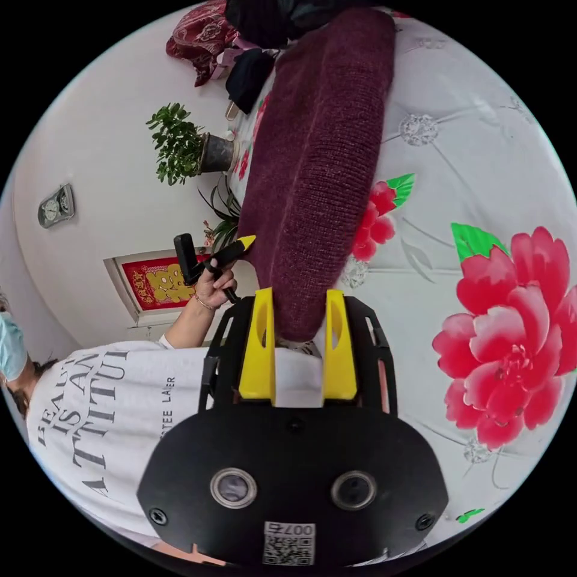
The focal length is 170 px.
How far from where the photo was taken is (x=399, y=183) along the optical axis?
88 mm

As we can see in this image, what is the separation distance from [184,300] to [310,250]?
1960 mm

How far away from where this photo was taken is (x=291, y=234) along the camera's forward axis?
0.114 meters

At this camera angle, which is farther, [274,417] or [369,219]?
[369,219]

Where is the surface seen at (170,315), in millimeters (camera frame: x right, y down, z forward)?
(-1381, 231, 1659)

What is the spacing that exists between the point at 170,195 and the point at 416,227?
1.374 metres

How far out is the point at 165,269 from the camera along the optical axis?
1.369 m

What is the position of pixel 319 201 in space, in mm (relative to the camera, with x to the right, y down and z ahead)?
(18, -60, 99)

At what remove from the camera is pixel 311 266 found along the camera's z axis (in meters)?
0.116

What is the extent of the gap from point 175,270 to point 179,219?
590 mm

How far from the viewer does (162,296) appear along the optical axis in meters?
1.536

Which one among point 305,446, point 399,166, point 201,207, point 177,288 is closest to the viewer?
point 305,446

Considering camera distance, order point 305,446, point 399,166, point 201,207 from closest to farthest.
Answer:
point 305,446 → point 399,166 → point 201,207

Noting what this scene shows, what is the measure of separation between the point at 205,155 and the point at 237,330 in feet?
2.707

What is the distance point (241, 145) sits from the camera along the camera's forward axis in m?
0.535

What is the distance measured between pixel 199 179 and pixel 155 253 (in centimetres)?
81.9

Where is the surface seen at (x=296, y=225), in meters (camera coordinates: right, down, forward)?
(0.003, -0.047, 0.111)

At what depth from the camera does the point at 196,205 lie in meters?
0.984

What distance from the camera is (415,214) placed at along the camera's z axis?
84mm

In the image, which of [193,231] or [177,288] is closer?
[193,231]

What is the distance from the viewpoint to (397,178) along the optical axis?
8.8 cm

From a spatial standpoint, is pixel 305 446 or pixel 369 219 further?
pixel 369 219

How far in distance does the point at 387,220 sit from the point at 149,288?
6.641 feet
